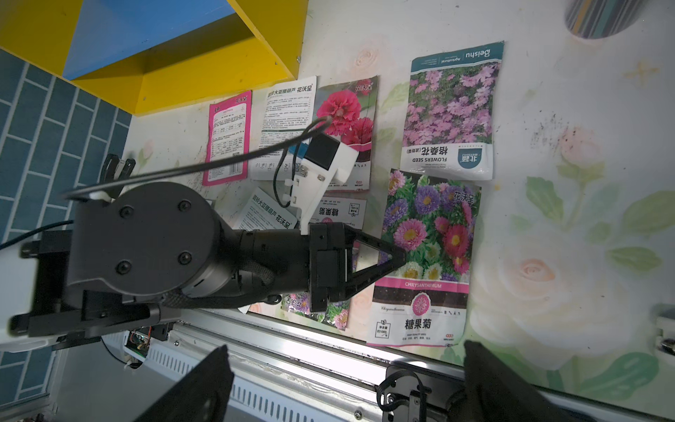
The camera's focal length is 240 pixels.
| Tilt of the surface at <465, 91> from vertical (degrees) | 87° |
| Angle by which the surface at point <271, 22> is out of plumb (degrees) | 1° |
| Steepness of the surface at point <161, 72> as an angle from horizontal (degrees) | 2° |
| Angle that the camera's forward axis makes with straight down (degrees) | 26° |
